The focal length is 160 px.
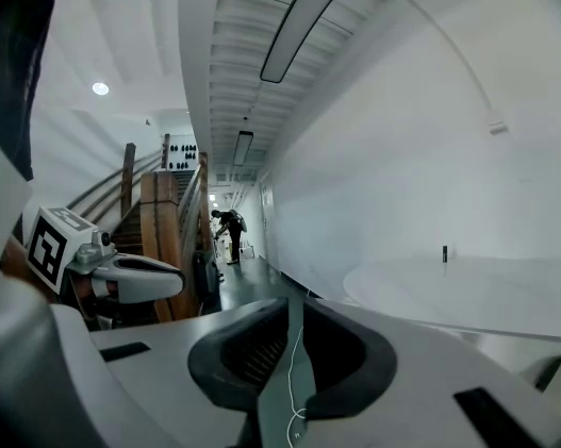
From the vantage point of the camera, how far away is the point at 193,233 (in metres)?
1.706

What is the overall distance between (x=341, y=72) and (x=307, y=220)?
63.72 inches

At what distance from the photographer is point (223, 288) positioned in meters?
2.504

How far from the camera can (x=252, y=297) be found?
7.048 feet

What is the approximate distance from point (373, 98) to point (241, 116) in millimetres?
1892

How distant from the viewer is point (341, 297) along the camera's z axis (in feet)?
4.641

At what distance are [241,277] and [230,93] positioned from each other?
300.8 cm

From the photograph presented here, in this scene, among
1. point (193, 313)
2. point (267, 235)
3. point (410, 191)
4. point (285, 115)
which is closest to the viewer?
point (410, 191)

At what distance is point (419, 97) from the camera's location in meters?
0.549

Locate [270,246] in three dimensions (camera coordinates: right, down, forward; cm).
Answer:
(-21.2, 48.9, 348.2)

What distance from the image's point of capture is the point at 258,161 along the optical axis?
3.437 metres

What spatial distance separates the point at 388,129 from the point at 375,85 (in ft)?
1.238

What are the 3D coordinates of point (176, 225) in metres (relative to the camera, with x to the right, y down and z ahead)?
(-0.525, 0.008, 0.740)

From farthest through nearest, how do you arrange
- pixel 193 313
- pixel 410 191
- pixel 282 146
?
pixel 282 146 > pixel 193 313 > pixel 410 191

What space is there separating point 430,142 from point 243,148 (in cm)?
249.1

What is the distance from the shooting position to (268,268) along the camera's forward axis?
3461 mm

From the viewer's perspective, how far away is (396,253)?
0.860 metres

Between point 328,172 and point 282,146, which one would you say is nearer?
point 328,172

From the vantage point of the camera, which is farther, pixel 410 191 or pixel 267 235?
pixel 267 235

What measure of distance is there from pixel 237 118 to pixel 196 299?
2.483 m

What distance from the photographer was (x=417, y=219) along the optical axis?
2.338 feet

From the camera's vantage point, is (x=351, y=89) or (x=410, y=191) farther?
(x=351, y=89)

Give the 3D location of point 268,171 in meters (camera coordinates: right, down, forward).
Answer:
(-0.252, -1.081, 3.221)
